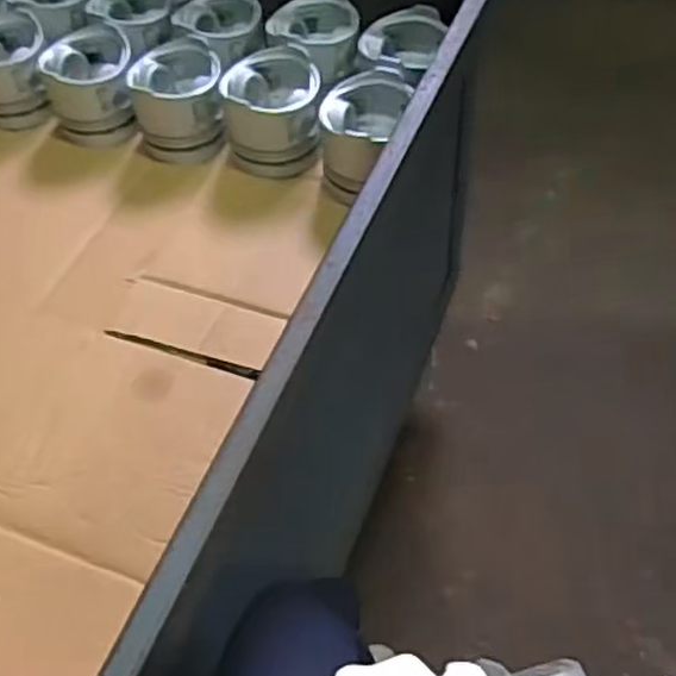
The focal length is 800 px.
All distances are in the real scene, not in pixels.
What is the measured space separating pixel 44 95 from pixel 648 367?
110.5cm

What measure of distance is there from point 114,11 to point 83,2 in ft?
0.15

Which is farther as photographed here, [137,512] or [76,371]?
[76,371]

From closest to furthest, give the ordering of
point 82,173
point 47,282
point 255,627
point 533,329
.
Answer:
point 255,627, point 47,282, point 82,173, point 533,329

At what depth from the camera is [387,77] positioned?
33.13 inches

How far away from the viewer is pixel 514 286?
5.074ft

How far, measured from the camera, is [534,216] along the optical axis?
61.09 inches

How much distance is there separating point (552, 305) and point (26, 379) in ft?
3.56

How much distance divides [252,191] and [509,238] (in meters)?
0.81

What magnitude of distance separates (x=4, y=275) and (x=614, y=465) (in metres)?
1.10

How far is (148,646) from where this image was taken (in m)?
0.42

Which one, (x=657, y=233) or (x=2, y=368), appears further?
(x=657, y=233)

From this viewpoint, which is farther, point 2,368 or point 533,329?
point 533,329

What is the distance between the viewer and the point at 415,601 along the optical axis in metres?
1.11

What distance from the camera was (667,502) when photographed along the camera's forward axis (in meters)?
1.39

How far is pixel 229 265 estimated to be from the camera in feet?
2.63

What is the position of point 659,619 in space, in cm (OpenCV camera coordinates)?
(46.7, 40.9, 116.1)

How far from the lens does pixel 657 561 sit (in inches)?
50.86

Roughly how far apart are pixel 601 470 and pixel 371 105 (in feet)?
2.95

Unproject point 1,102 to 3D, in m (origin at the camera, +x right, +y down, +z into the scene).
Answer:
(-0.389, -0.272, 0.932)

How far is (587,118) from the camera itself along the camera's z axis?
172.1 centimetres

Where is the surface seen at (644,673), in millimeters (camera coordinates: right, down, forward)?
(411, 449, 1069)

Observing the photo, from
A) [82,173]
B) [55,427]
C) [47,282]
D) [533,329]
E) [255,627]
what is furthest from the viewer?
[533,329]
